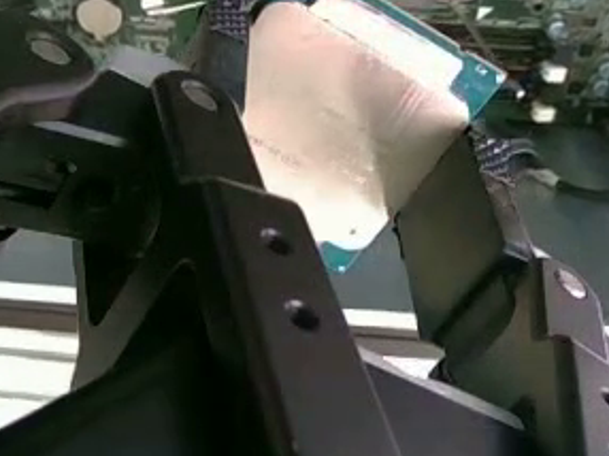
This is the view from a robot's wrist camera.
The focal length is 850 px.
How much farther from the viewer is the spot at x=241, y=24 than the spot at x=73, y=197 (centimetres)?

Around 3.0 cm

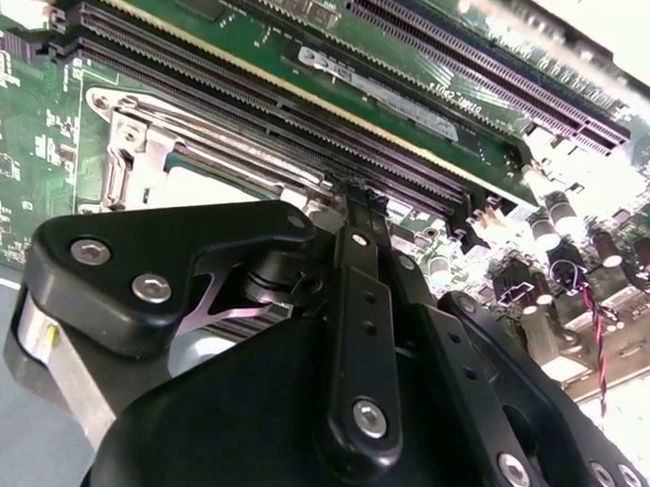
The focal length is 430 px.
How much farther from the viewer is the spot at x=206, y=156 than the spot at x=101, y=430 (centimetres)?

Around 8.1 cm

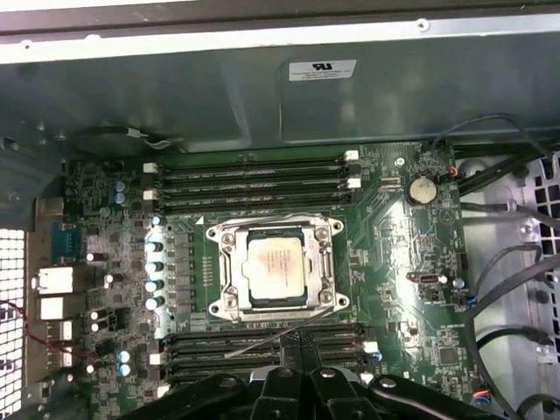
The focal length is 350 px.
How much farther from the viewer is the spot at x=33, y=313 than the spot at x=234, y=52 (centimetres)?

Around 9.9 cm

